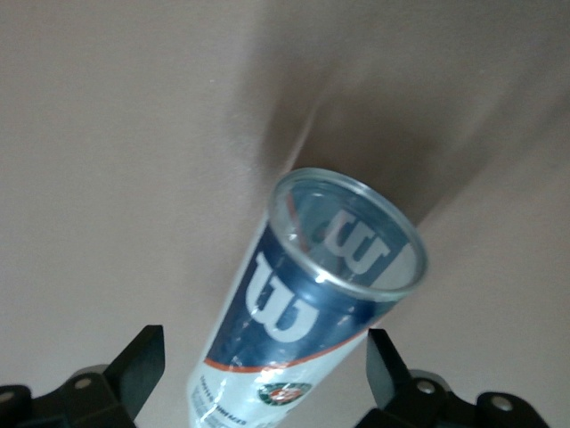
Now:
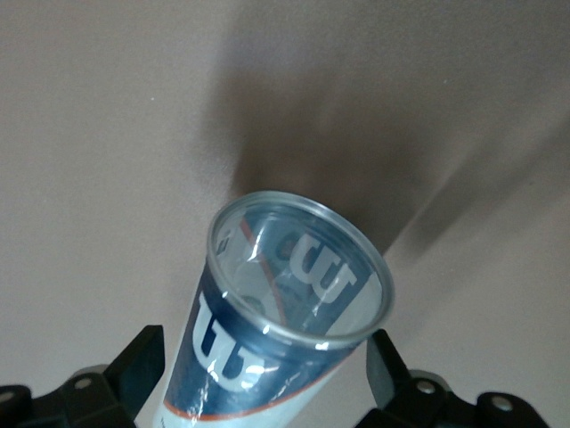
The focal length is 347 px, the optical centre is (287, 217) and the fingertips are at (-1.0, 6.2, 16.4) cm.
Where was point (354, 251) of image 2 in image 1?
[389, 225]
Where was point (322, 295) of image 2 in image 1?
[354, 267]
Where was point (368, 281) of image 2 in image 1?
[401, 252]
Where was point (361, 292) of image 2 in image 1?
[393, 262]
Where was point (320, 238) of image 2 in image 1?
[356, 214]
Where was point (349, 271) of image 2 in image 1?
[382, 244]
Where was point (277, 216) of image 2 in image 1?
[320, 192]
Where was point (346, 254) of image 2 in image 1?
[380, 228]
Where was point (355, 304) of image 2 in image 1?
[388, 272]
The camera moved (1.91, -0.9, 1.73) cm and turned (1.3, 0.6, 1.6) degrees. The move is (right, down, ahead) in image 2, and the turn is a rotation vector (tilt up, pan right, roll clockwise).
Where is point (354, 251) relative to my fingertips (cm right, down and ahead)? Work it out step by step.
Match in image 1: (389, 225)
Lens distortion: small
With the camera's turn undone = (389, 225) rotated by (-1.3, -0.6, -1.6) degrees = (385, 230)
Shift in x = 385 − 354 = 31 px
Pixels from centre = 385 − 287 = 98 px
Depth = (focal length × move right − pixels from centre × move ahead) ÷ shift = (347 × 1.91 − 98 × 1.73) ÷ 31 = (662.77 − 169.54) ÷ 31 = 493.23 ÷ 31 = 15.9 cm
Right of the camera = (x − centre x) × depth ÷ focal length = (354 − 287) × 15.9 ÷ 347 = 3.1 cm
Down from the camera = (y − centre y) × depth ÷ focal length = (251 − 217) × 15.9 ÷ 347 = 1.6 cm
From the fingertips = (right, down, depth) − fingertips = (3.1, 1.6, 15.9) − (-1.0, 6.2, 16.4) = (4.1, -4.6, -0.5) cm
Would the fingertips close on that exact spot? no
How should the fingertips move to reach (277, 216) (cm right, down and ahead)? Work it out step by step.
Match in image 1: (320, 192)
Lens distortion: small
With the camera's turn undone = (320, 192) rotated by (-1.3, -0.6, -1.6) degrees = (316, 199)
Shift in x = 316 − 277 = 39 px
Pixels from centre = 316 − 287 = 29 px
Depth = (focal length × move right − pixels from centre × move ahead) ÷ shift = (347 × 1.91 − 29 × 1.73) ÷ 39 = (662.77 − 50.17) ÷ 39 = 612.6 ÷ 39 = 15.7 cm
Right of the camera = (x − centre x) × depth ÷ focal length = (277 − 287) × 15.7 ÷ 347 = -0.5 cm
Down from the camera = (y − centre y) × depth ÷ focal length = (216 − 217) × 15.7 ÷ 347 = 0.0 cm
From the fingertips = (right, down, depth) − fingertips = (-0.5, 0.0, 15.7) − (-1.0, 6.2, 16.4) = (0.5, -6.2, -0.7) cm
Would the fingertips close on that exact spot? no
